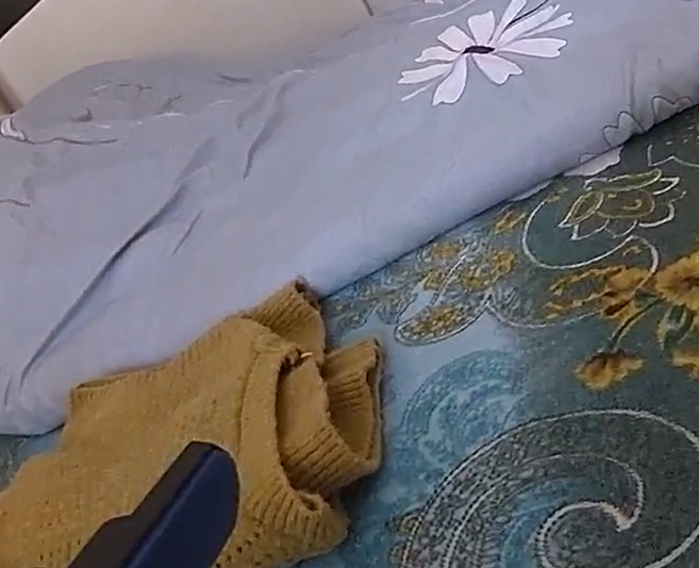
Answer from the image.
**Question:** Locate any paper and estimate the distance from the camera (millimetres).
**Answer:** No paper in this image

**Question:** How far does the camera sit from the bedspread at <598, 517> (millimetres)? A rough figure will do. Just the number.
**Answer:** 233

**Question:** how far away is the spot at <85, 220> from the spot at <217, 306>
Measure in millimetres. A rough figure will do. Just the number.
**Answer:** 311

